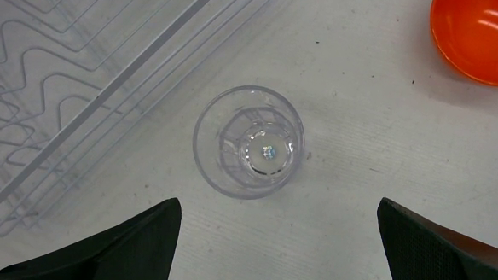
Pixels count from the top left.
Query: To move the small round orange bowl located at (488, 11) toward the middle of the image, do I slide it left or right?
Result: left
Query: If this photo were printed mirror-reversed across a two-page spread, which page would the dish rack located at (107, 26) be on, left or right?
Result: right
